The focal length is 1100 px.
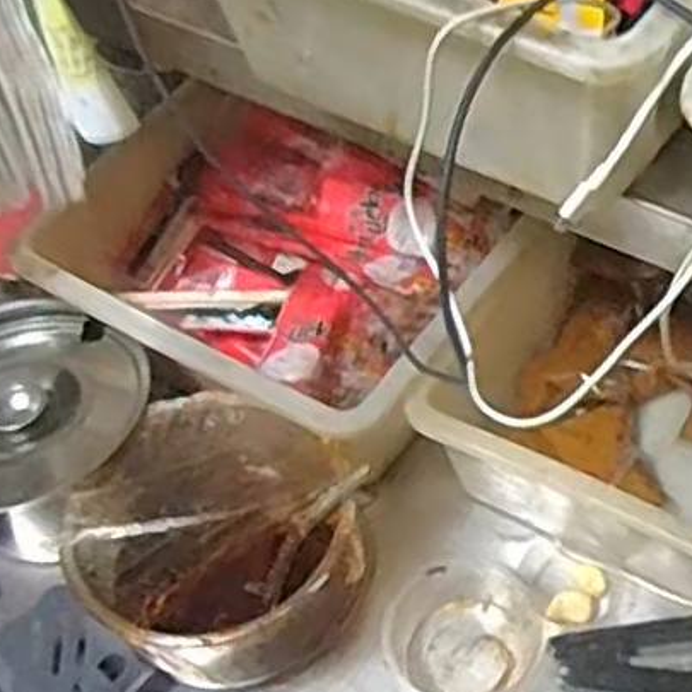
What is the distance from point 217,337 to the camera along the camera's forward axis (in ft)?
2.771

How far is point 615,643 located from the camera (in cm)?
67.0

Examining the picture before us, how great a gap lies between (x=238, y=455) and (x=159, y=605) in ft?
0.372

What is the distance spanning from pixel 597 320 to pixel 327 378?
20.1cm

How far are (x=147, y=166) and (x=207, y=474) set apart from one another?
11.27 inches

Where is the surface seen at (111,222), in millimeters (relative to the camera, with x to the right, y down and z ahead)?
(-181, -95, 898)

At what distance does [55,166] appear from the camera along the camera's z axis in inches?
30.37

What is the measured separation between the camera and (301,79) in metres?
0.597

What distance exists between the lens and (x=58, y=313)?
0.847 meters

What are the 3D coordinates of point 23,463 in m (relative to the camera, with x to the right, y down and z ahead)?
(-0.212, 0.080, 0.753)

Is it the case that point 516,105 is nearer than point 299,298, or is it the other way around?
point 516,105

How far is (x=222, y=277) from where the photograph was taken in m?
0.896

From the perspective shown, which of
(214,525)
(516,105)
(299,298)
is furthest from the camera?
(299,298)

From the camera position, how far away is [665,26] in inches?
16.80

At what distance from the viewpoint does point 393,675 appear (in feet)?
2.332

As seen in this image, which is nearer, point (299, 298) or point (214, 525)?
point (214, 525)

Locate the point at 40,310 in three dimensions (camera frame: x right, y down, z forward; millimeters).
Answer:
(-225, -25, 854)

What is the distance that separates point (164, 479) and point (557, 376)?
11.48 inches

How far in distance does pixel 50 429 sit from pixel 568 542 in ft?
1.180

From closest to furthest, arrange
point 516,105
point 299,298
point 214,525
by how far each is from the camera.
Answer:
point 516,105 < point 214,525 < point 299,298

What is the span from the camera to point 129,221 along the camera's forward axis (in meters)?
0.903

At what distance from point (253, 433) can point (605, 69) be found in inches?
15.29
